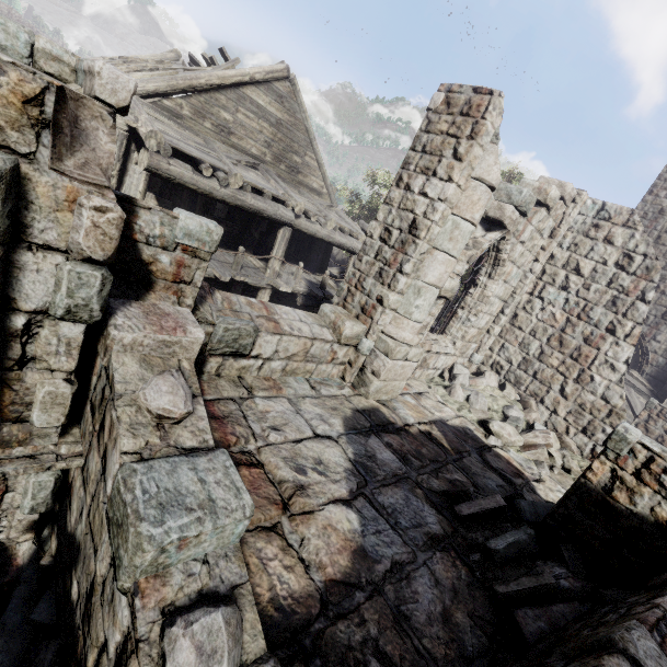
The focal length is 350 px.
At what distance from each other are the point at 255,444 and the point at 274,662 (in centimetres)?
229

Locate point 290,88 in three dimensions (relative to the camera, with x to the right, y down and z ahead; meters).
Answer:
(-1.42, -8.19, 11.91)

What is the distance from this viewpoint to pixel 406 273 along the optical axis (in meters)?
6.20

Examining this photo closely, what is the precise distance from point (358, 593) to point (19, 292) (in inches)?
140

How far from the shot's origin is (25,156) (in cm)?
210

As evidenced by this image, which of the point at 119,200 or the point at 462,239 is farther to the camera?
the point at 462,239

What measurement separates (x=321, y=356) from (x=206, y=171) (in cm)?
627

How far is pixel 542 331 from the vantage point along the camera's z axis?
9571 millimetres

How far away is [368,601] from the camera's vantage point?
3019 mm

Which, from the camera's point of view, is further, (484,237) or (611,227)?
(611,227)

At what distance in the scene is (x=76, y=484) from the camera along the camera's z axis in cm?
318

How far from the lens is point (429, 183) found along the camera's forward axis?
6038 millimetres

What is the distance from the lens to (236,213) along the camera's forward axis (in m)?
12.4

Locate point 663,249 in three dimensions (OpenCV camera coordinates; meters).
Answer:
(14.64, -3.73, 15.47)

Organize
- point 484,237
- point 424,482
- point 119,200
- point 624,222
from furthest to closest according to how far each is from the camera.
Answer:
1. point 624,222
2. point 484,237
3. point 424,482
4. point 119,200

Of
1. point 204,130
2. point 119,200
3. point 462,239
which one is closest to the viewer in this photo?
point 119,200

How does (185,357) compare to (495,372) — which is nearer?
(185,357)

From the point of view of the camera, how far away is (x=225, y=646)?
6.02 feet

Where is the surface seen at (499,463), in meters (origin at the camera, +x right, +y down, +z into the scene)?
(3.26, 2.56, 6.78)

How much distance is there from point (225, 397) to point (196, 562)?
2.67 metres

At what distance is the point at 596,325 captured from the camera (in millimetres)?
8736

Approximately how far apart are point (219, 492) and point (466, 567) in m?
3.11

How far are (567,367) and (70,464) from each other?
10328 mm
